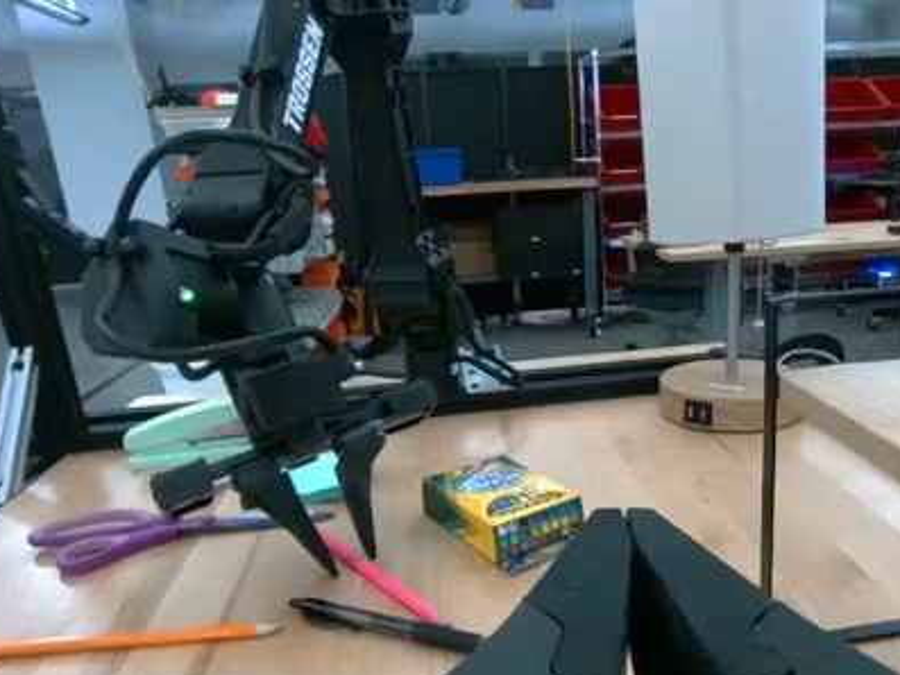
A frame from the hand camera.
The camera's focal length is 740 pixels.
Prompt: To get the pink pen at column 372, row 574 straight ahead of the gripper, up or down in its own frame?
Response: down

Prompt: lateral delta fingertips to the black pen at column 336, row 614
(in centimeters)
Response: left by 13.1 cm

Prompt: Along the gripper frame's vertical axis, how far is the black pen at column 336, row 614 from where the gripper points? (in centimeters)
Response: down by 19.8 cm

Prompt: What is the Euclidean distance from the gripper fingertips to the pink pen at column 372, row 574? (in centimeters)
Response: 37.7 cm

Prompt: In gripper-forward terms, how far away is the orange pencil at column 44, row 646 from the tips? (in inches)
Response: 9.1 in

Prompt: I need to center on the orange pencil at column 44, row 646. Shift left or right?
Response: left

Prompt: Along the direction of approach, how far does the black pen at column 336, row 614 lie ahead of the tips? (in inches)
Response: 9.9 in

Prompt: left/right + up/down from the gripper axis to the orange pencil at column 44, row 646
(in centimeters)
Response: left by 28.8 cm, down by 20.5 cm

